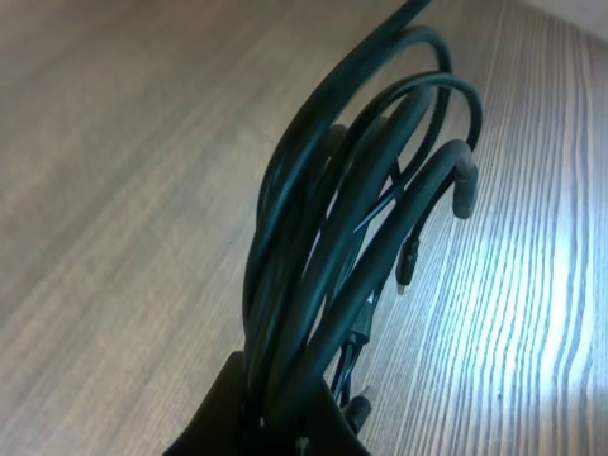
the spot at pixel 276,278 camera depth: 9.3 cm.
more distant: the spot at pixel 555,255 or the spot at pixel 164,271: The spot at pixel 555,255.
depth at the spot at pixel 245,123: 38.9 cm.
